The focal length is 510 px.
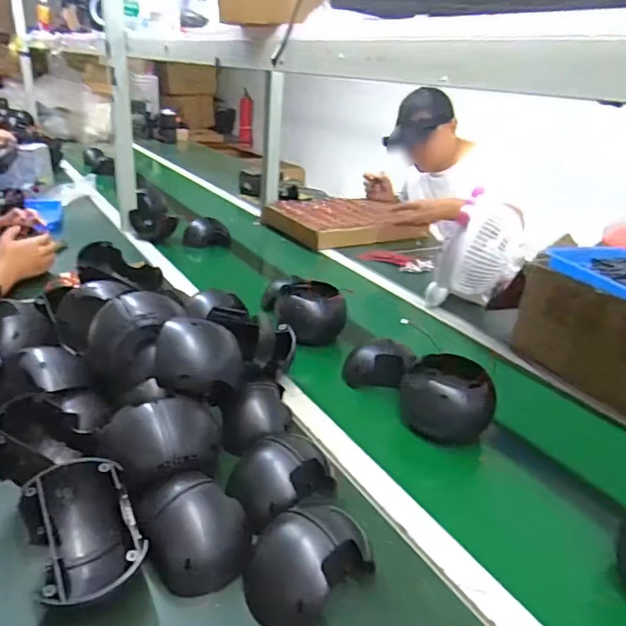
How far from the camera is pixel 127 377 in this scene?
61.5cm

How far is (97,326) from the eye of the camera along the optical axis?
2.067ft

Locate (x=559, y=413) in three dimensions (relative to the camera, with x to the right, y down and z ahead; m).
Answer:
(0.385, 0.157, 0.795)

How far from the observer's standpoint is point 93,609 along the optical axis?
444 millimetres

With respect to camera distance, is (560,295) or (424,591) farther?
(560,295)

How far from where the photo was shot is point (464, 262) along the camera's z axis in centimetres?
108.9

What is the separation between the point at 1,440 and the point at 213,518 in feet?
0.743

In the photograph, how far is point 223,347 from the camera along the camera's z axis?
0.627 m

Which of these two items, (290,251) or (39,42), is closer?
(290,251)

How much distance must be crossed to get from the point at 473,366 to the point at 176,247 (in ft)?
3.131

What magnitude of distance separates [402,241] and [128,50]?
87.4cm

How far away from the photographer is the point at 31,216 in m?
1.093

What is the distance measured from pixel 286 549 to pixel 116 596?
0.157 m

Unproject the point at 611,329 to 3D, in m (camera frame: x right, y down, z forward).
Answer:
(0.473, 0.025, 0.807)

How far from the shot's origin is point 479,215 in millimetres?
1029

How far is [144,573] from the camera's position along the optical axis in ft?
1.538

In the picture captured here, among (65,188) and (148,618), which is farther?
(65,188)

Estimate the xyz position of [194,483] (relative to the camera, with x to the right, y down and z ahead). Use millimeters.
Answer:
(-121, 175, 521)

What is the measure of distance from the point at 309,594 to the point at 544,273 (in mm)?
684

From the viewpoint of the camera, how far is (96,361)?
62.8 cm

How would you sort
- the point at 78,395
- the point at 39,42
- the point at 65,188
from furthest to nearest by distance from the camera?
the point at 39,42 > the point at 65,188 > the point at 78,395

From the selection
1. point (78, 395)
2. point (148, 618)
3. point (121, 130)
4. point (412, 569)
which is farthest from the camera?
point (121, 130)

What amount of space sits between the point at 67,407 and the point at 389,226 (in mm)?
1031
